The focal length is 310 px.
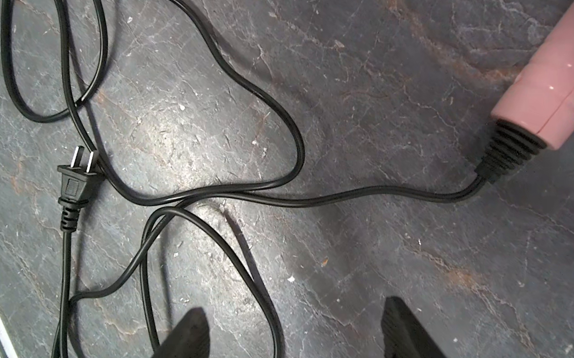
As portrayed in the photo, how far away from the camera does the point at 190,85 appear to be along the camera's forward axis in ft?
0.682

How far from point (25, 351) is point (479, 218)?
35.1 centimetres

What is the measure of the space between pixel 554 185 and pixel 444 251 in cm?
6.8

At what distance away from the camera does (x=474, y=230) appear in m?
0.181

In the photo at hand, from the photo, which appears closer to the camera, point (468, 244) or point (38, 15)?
point (468, 244)

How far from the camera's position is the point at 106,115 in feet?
0.732

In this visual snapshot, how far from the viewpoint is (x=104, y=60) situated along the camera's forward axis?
216 millimetres

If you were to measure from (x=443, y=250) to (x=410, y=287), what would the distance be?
0.030 m

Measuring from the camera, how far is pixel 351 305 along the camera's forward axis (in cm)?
20.0

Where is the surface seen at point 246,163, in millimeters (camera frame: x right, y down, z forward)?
(-27, -11, 205)

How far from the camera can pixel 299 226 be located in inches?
7.96

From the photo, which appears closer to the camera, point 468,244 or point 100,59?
point 468,244

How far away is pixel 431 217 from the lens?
185 mm

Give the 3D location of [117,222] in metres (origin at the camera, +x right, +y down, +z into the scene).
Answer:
(-0.125, 0.029, 0.230)

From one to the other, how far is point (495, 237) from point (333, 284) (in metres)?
0.099

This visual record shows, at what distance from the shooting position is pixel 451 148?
17.9cm

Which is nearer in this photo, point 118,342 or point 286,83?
point 286,83

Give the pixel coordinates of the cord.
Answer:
[297,151]
